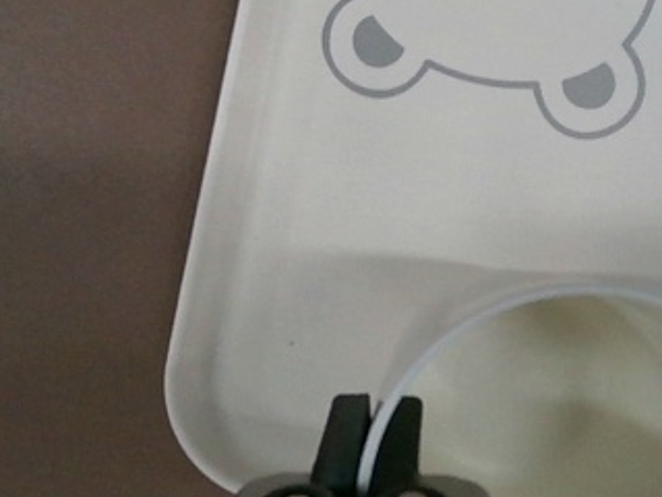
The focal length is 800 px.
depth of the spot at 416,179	0.229 m
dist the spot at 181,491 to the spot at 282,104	0.117 m
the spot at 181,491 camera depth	0.248 m
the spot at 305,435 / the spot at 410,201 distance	0.074 m
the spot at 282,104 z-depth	0.231 m
